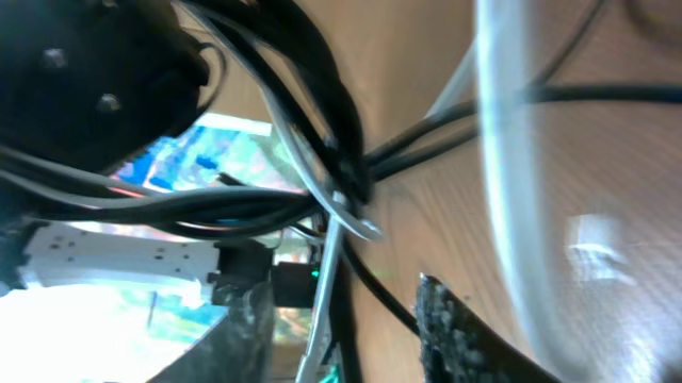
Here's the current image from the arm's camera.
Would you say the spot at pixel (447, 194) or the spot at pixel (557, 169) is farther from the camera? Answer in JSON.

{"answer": "spot at pixel (447, 194)"}

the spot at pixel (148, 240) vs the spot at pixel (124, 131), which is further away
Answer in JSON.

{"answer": "spot at pixel (148, 240)"}

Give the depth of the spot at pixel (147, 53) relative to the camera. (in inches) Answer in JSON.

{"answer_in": 5.5}

